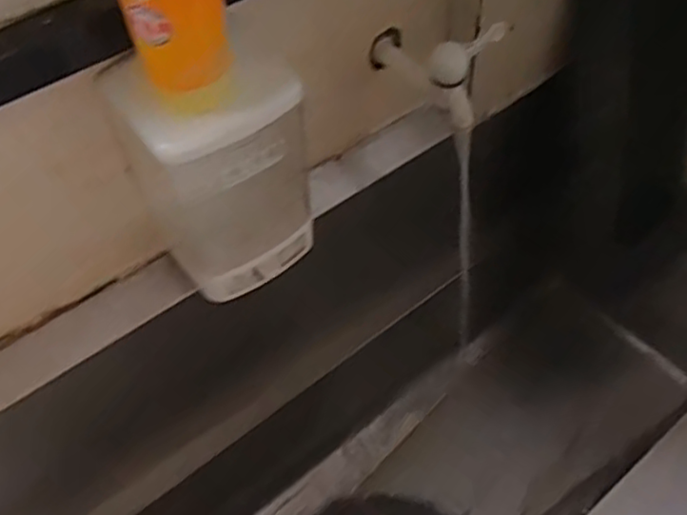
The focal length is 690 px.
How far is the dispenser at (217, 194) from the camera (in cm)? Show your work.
Endpoints: (236, 53), (236, 298)
Real size ≈ 18.9 cm
Size in the image = 298 - 53 = 245 px
Distance = focal length · real size / size in the image = 690 · 18.9 / 245 = 53.2 cm
